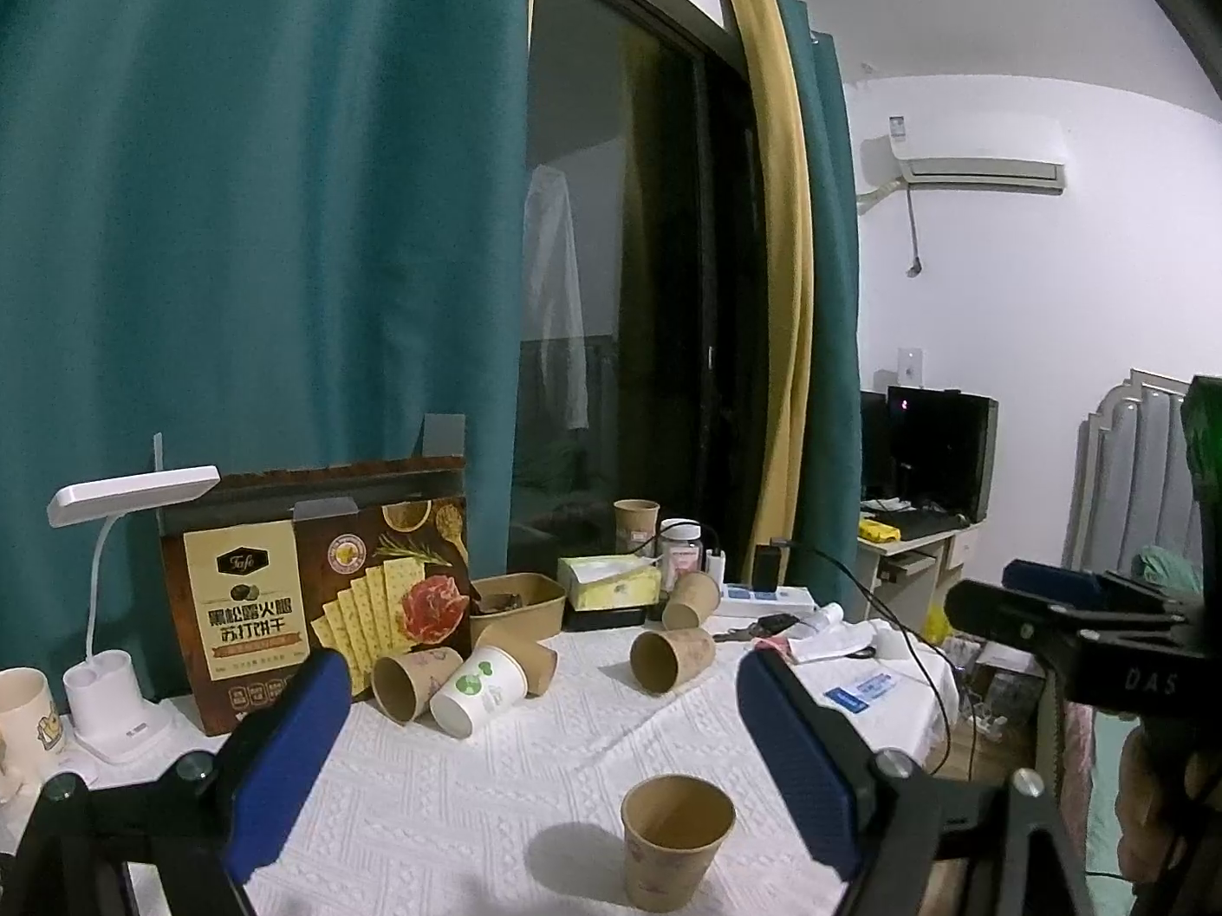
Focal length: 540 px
Q1. Is it untrue that the brown paper cup at (679, 820) is not right of the white cup at (487, 683)?
A1. Yes.

Q2. Were the white cup at (487, 683) and the brown paper cup at (679, 820) swapped, would the camera then see the brown paper cup at (679, 820) to the left or right of the white cup at (487, 683)?
A2. Left.

